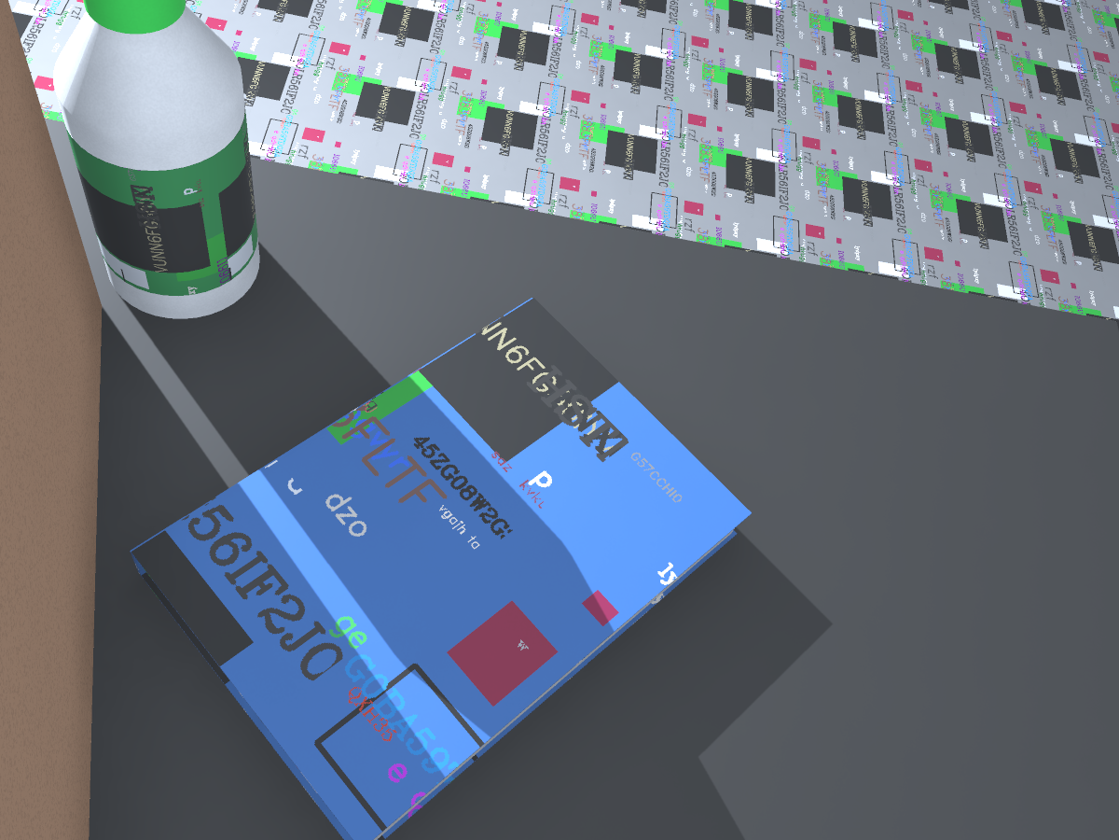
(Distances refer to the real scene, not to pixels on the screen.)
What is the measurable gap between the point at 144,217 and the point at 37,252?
0.064m

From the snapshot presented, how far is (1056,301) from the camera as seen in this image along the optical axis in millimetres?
1556

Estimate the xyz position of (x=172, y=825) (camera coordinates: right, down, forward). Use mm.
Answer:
(-120, 126, 338)

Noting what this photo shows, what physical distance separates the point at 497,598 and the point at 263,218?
0.665 ft

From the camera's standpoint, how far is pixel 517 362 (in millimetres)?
426

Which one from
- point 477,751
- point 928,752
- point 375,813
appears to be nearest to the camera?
point 375,813

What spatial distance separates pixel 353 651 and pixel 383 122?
1.268 m

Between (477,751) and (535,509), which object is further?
(535,509)

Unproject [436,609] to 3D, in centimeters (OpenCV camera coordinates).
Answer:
(-4.1, 6.4, 36.8)

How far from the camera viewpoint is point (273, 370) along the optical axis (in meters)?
0.428

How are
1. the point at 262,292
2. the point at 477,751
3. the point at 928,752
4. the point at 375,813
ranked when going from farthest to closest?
1. the point at 262,292
2. the point at 928,752
3. the point at 477,751
4. the point at 375,813

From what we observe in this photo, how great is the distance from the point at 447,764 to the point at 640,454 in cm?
13.6

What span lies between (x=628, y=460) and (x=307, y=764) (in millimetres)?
158

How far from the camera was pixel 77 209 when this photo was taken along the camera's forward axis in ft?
1.483

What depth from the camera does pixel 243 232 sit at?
0.417 metres

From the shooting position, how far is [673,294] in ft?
1.583

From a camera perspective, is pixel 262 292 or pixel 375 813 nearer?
pixel 375 813

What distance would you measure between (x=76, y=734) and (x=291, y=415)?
13.9cm

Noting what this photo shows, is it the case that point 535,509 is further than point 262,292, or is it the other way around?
point 262,292

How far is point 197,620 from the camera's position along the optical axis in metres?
0.353

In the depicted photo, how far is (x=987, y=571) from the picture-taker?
17.16 inches

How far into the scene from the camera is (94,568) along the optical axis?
37.4cm

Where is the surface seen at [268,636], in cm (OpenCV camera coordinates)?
(-9.5, 7.0, 35.4)
